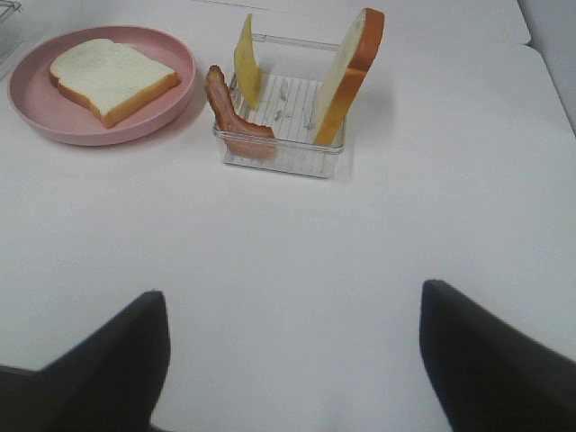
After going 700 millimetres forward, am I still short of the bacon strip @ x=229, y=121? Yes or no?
no

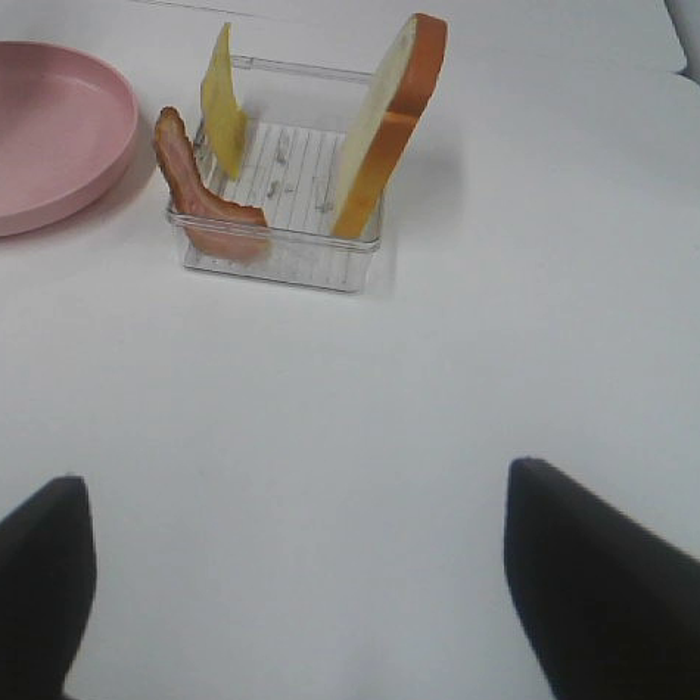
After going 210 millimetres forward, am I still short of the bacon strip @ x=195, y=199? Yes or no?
yes

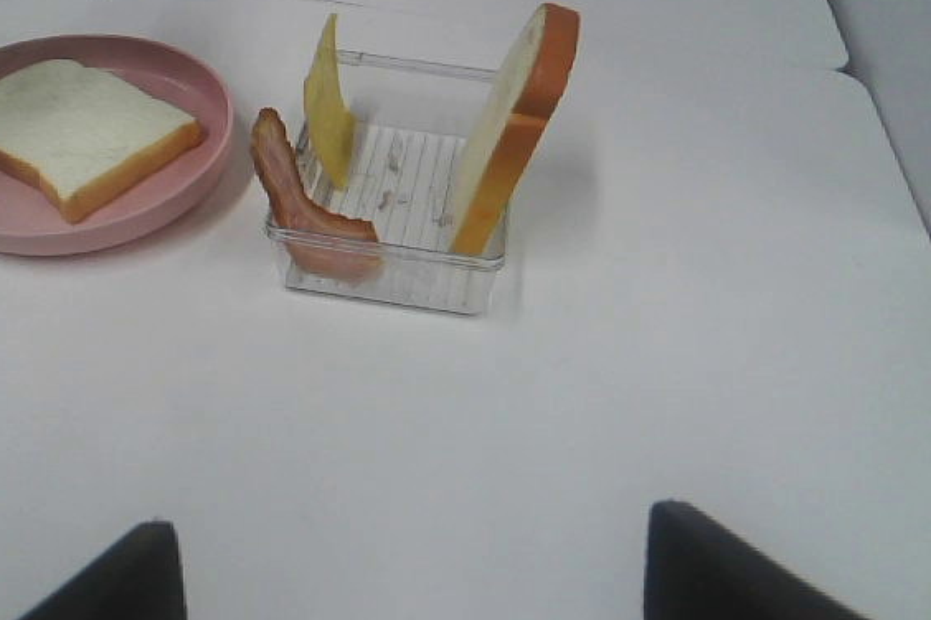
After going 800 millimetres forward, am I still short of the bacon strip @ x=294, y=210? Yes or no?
no

